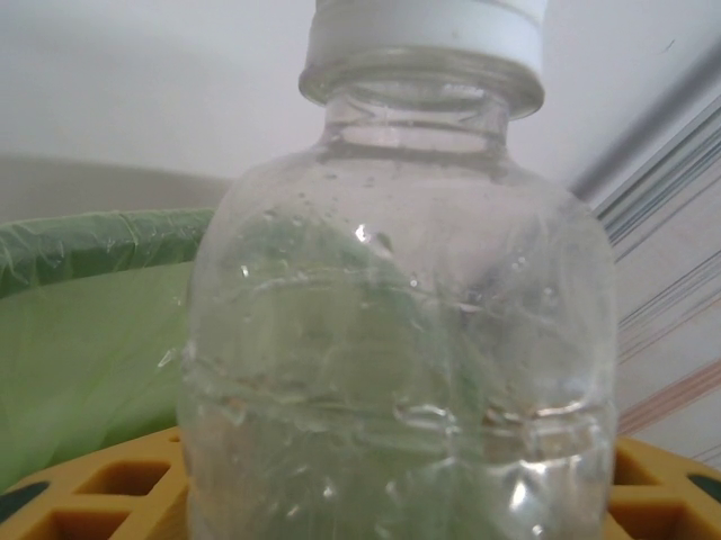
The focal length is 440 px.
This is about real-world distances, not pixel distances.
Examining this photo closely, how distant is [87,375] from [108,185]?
0.166 metres

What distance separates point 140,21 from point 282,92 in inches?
4.26

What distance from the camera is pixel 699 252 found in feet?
1.946

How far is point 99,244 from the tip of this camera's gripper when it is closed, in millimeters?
141

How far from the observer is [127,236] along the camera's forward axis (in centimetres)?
18.7

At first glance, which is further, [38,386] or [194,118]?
[194,118]

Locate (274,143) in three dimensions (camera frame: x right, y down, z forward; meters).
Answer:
(-0.070, -0.106, 0.374)

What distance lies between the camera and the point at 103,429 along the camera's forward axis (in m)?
0.286

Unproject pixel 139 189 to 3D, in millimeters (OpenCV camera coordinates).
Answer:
(-175, -63, 351)

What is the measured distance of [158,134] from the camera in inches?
12.67

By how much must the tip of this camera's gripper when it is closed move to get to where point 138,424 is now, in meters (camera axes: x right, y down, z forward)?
(-0.156, 0.078, 0.216)

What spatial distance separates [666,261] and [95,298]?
2.307 feet

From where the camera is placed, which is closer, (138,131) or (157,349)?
(157,349)

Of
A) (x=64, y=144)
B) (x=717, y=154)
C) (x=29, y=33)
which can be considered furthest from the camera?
(x=717, y=154)

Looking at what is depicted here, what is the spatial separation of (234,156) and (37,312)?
224 millimetres

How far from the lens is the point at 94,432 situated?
11.11 inches

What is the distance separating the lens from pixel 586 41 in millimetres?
450

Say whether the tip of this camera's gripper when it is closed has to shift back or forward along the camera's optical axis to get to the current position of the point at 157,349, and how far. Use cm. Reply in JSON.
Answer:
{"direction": "forward", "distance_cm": 16.4}

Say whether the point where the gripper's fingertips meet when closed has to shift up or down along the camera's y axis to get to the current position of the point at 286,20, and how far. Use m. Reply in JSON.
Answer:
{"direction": "up", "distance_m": 0.203}

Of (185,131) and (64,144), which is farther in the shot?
(185,131)

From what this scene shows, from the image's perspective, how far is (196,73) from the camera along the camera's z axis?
0.300 meters

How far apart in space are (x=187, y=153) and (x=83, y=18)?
11.3cm

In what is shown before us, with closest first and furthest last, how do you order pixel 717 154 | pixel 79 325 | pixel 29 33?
pixel 79 325
pixel 29 33
pixel 717 154

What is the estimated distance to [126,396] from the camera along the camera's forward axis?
0.276m

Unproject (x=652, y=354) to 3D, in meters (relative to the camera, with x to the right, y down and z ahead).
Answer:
(0.432, 0.128, 0.632)

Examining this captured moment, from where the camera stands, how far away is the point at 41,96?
0.269 m

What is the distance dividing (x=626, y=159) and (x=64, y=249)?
2.405 ft
